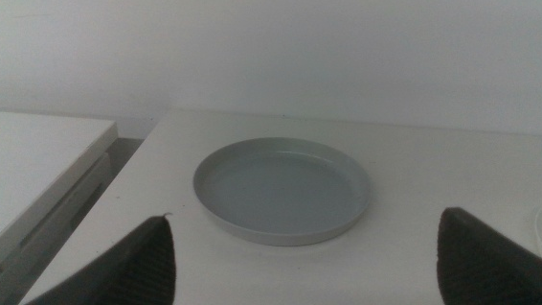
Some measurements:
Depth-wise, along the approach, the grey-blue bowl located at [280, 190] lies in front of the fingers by 30.9 centimetres.
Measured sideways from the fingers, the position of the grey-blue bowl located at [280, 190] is 1.6 centimetres left.
